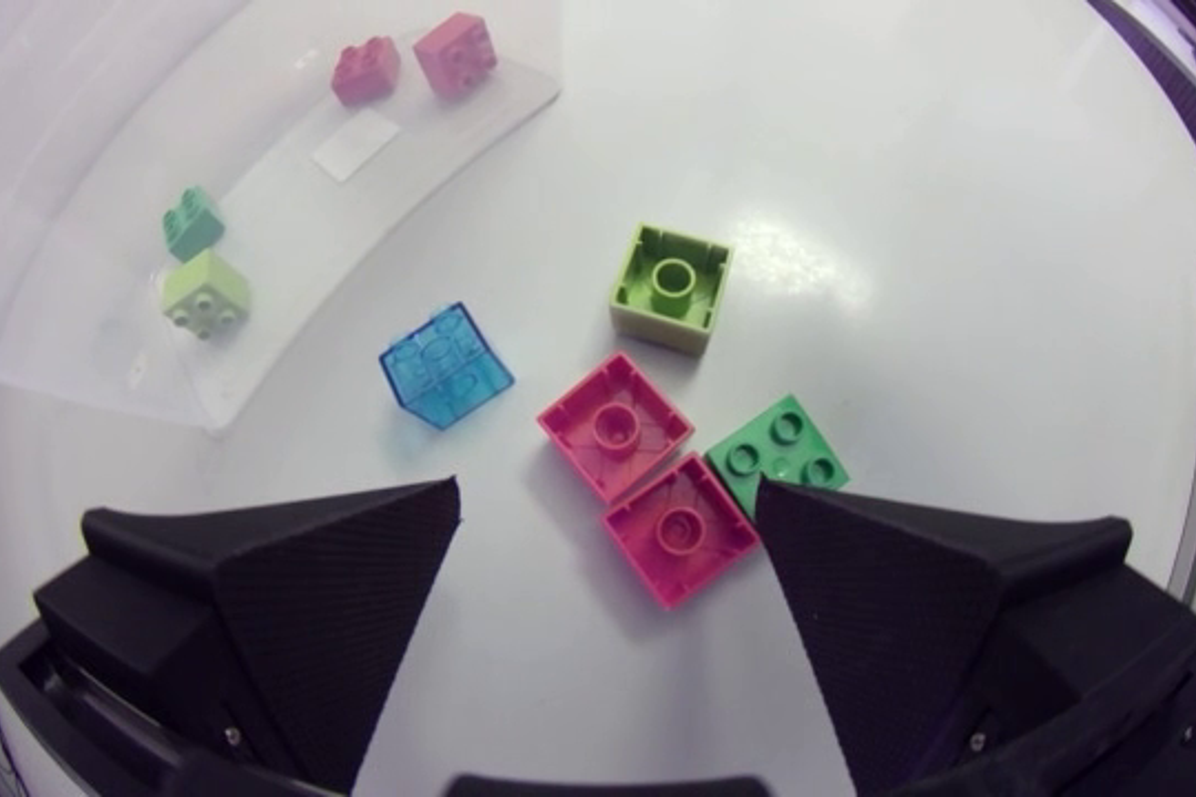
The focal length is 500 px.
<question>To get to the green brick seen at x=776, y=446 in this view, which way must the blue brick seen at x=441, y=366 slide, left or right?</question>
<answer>right</answer>
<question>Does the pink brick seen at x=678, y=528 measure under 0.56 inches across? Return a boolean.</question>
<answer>False</answer>
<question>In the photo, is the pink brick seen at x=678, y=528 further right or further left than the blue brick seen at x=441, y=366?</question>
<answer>right</answer>
